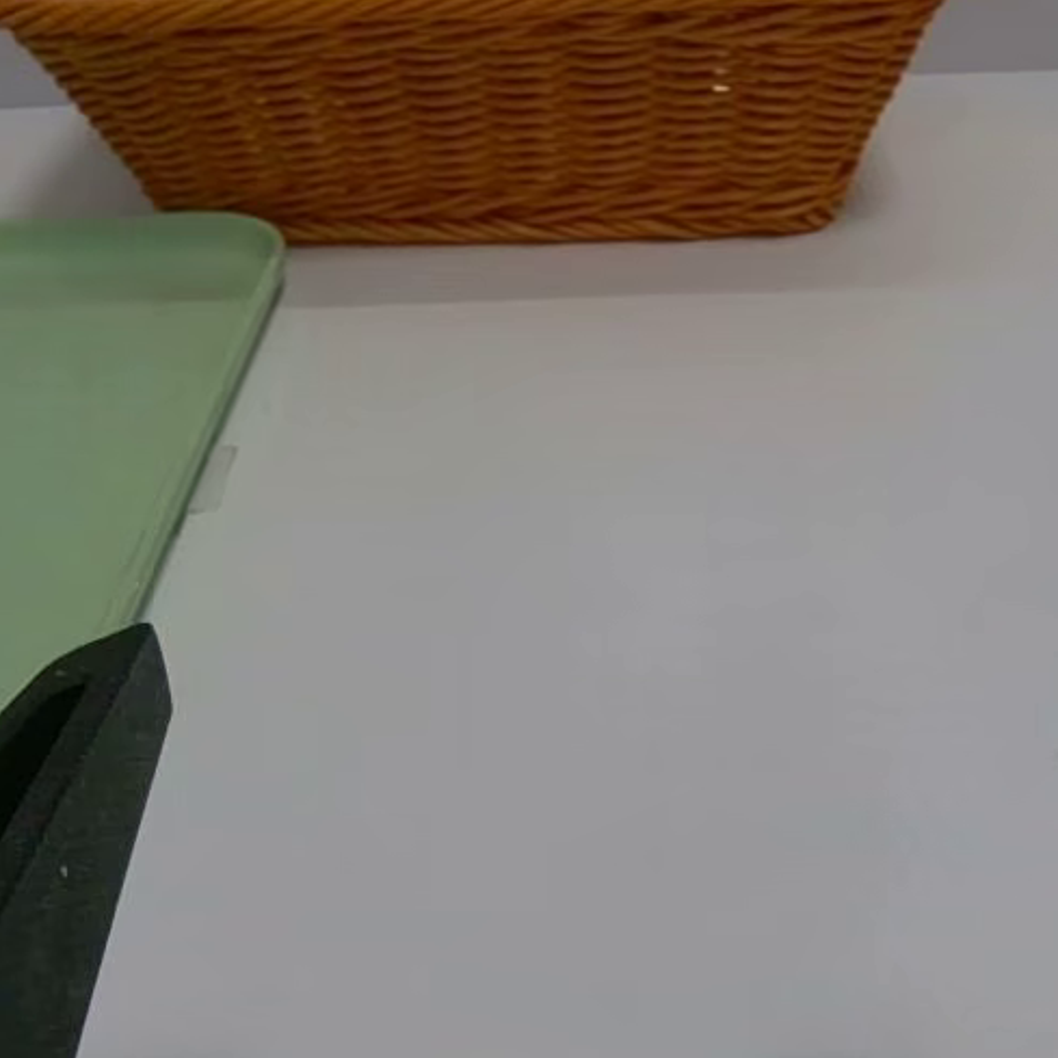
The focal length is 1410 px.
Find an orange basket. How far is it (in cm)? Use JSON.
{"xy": [544, 100], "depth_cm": 41.3}
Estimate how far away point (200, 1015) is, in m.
0.232
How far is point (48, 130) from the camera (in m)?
0.557
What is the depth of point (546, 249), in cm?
45.1
